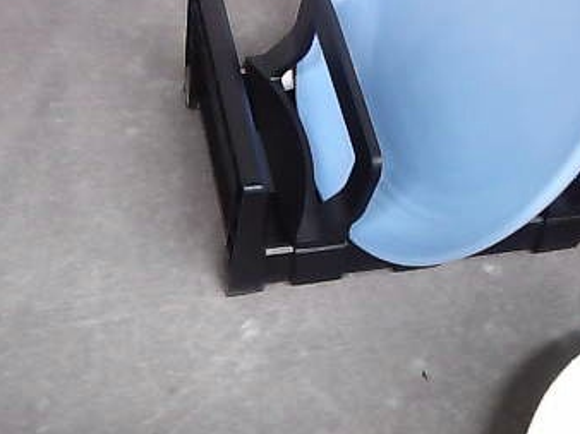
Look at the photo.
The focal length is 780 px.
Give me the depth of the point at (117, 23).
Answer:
43.1 centimetres
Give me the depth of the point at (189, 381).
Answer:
32.5 centimetres
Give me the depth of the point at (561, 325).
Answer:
36.6 centimetres
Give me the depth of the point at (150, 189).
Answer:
37.6 centimetres
